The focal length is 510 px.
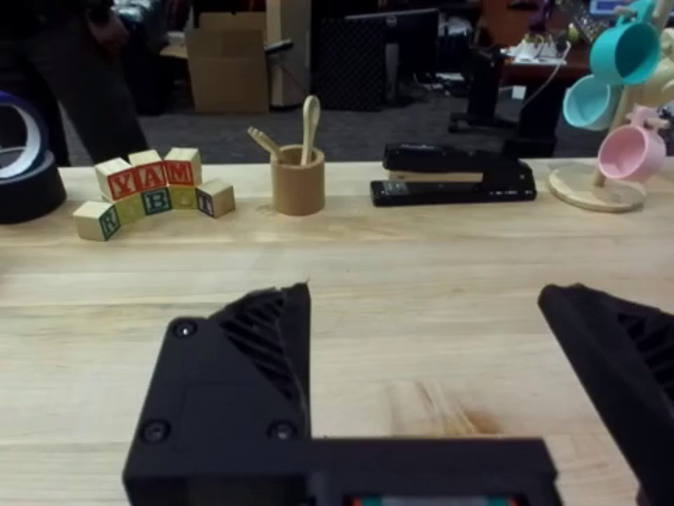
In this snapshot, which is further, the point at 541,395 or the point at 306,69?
the point at 306,69

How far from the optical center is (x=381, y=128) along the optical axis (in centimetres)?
297.3

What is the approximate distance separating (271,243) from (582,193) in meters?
0.354

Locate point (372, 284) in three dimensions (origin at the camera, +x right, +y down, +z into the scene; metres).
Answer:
(0.032, 0.029, 0.466)

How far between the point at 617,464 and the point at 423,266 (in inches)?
8.72

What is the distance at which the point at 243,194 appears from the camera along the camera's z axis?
60.1cm

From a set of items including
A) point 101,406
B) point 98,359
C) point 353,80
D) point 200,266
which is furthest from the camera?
point 353,80

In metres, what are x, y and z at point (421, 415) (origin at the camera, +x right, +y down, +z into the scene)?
(0.058, 0.111, 0.352)

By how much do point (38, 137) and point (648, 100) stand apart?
65.4cm

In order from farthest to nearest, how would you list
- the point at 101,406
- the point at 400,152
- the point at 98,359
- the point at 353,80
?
1. the point at 353,80
2. the point at 400,152
3. the point at 98,359
4. the point at 101,406

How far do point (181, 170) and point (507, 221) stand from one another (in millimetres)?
353

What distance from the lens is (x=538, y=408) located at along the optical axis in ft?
1.180

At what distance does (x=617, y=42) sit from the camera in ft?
1.610

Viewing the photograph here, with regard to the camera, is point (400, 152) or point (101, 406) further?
point (400, 152)

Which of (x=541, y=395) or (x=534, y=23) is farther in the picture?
(x=534, y=23)

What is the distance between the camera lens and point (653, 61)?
1.640 feet

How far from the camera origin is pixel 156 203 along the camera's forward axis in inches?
21.92

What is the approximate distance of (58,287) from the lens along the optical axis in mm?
455

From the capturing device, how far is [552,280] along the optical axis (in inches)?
18.72

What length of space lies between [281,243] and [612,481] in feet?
1.095

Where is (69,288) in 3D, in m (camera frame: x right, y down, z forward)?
(-0.245, 0.033, 0.455)

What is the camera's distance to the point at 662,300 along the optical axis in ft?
1.494

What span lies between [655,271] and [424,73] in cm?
333.3
